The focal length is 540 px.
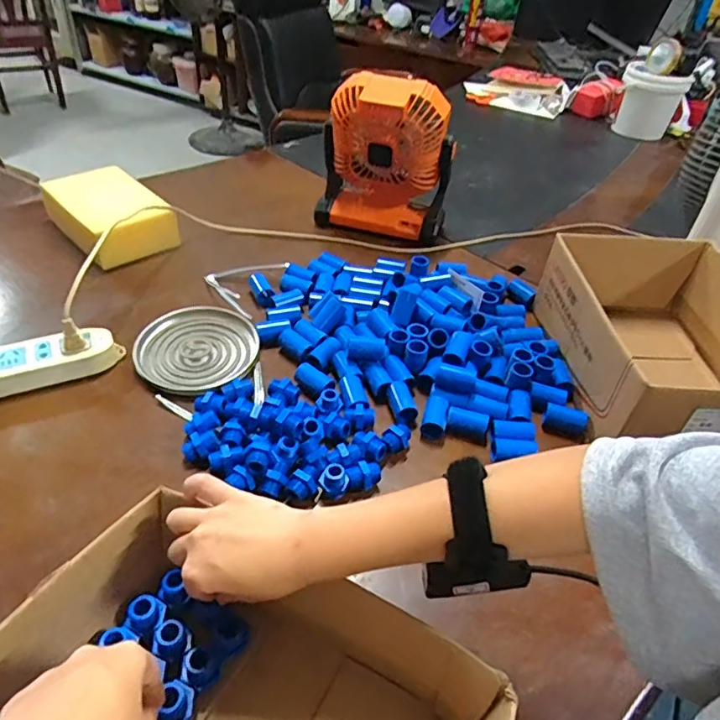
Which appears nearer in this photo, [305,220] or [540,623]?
[540,623]

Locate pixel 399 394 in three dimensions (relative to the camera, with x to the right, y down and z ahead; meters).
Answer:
(0.045, 0.040, 0.622)

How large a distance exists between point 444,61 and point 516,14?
42.1 cm

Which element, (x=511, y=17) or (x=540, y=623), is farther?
(x=511, y=17)

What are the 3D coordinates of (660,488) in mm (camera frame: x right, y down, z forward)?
(155, 66, 280)

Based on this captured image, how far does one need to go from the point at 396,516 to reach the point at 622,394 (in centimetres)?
32.7

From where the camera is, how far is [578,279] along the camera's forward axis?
0.650 meters

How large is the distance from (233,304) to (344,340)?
0.606ft

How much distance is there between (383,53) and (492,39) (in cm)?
48.9

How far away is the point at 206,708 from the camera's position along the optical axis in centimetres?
39.1

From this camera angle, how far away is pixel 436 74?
8.094 ft

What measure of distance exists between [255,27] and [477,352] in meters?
1.342

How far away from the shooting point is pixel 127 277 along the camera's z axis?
81.3 centimetres

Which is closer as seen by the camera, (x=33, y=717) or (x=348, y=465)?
(x=33, y=717)

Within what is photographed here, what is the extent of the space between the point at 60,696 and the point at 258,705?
0.581ft

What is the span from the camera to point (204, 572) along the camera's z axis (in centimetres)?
34.6

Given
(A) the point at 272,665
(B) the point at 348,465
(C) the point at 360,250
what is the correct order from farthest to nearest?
1. (C) the point at 360,250
2. (B) the point at 348,465
3. (A) the point at 272,665

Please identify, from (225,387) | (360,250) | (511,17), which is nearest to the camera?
(225,387)

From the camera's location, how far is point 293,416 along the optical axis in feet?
1.796

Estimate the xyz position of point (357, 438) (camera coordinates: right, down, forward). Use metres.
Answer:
(-0.002, 0.082, 0.568)

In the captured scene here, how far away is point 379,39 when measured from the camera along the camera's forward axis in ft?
7.903

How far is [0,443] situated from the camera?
545 mm

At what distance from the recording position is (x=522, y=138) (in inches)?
55.16
